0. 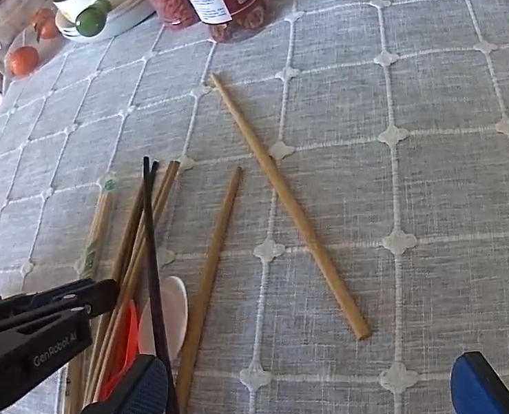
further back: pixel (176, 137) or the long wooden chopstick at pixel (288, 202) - pixel (176, 137)
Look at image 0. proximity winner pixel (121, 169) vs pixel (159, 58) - pixel (121, 169)
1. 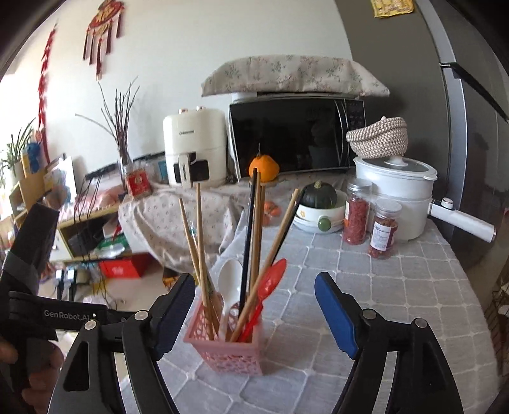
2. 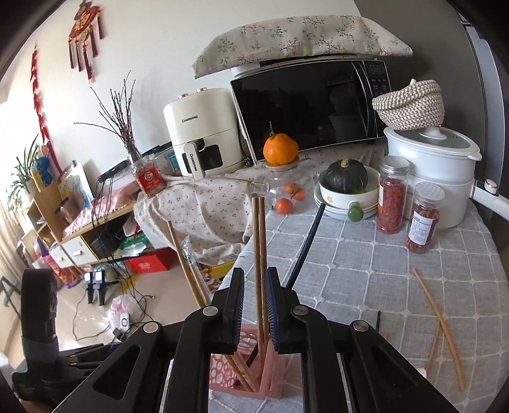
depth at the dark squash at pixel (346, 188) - 0.374 metres
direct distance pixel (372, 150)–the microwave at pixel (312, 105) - 0.236 metres
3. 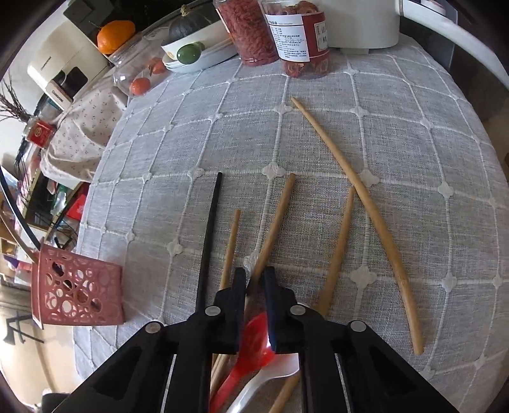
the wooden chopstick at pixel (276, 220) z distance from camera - 0.134 metres
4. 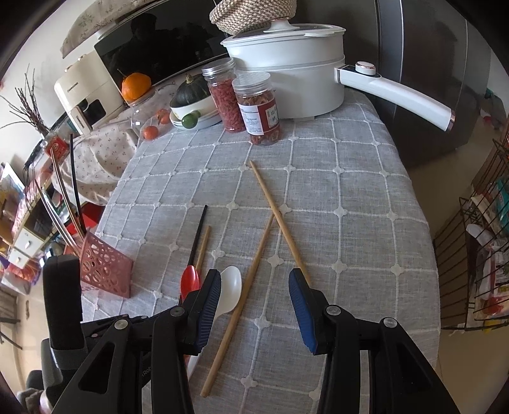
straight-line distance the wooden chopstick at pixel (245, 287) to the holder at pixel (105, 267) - 0.194 metres
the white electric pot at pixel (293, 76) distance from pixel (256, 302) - 0.322 metres
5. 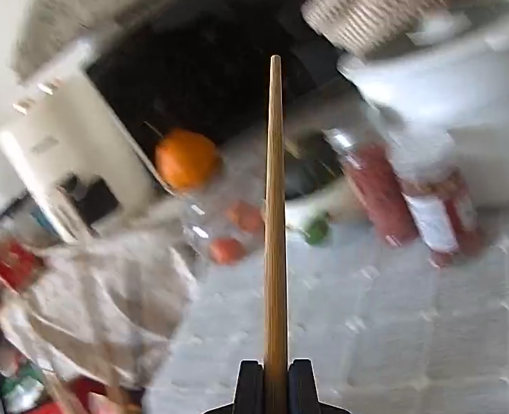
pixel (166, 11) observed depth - 0.561 metres
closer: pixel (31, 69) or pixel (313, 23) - pixel (313, 23)
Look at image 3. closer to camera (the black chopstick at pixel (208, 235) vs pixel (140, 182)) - the black chopstick at pixel (208, 235)
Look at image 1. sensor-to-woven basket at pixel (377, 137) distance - 0.357 metres
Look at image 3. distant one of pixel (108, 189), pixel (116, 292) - pixel (108, 189)
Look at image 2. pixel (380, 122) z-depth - 0.415 metres
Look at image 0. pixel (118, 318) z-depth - 0.247 metres
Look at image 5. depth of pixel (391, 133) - 0.392 metres
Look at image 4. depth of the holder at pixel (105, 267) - 0.205 metres
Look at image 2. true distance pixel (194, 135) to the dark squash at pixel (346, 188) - 0.444 metres
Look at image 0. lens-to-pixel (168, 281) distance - 0.251 metres
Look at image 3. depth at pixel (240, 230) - 0.140 metres
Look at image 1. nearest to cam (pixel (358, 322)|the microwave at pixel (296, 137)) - pixel (358, 322)
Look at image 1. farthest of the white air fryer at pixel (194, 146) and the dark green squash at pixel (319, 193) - the white air fryer
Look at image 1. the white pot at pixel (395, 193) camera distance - 0.337 metres
